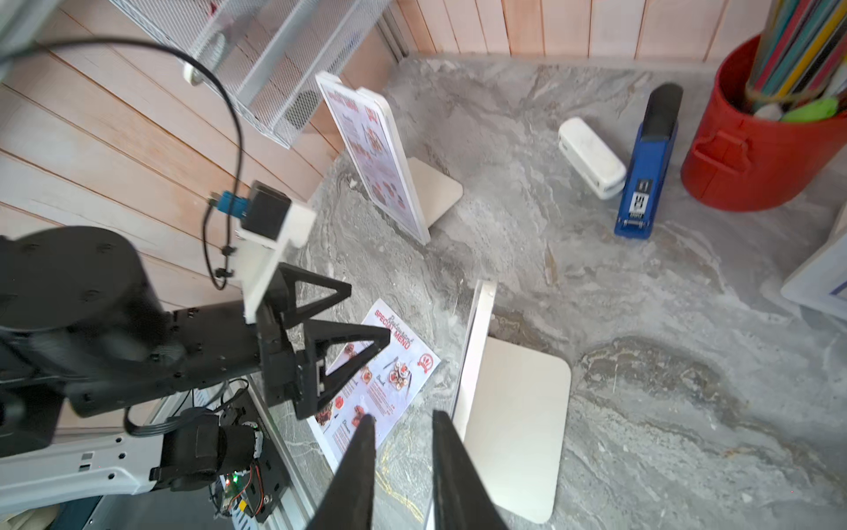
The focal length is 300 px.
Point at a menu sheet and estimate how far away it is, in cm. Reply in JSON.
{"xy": [380, 391], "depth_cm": 42.1}
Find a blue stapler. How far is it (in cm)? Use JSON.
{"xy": [657, 131], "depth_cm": 31.1}
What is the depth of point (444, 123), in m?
0.554
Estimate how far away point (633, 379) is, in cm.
29.2
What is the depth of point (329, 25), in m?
0.531
